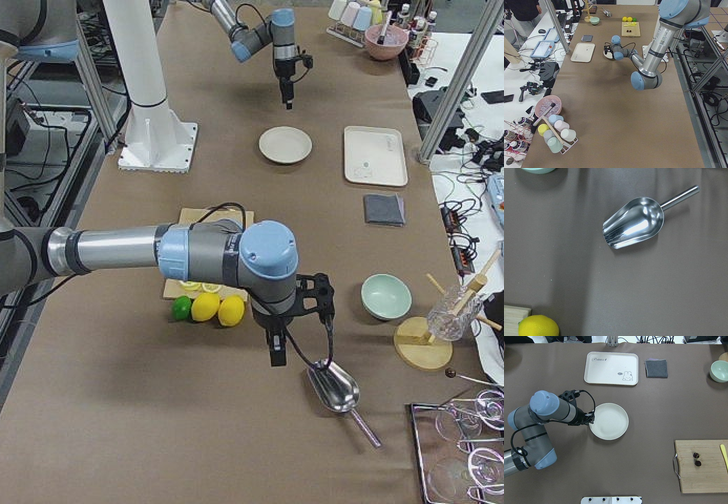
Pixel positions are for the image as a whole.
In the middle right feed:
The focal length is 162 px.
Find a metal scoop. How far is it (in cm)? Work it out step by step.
Position in the image: (633, 224)
Endpoints: (606, 242), (682, 191)
Size in the image = √((682 - 606)² + (242 - 191)²) = 92 px
Actual size ≈ 23.5 cm
Depth = focal length · actual size / size in the image = 162 · 23.5 / 92 = 41.4 cm
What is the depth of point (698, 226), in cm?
41.1
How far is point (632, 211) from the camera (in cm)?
38.1
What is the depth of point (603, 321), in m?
0.394
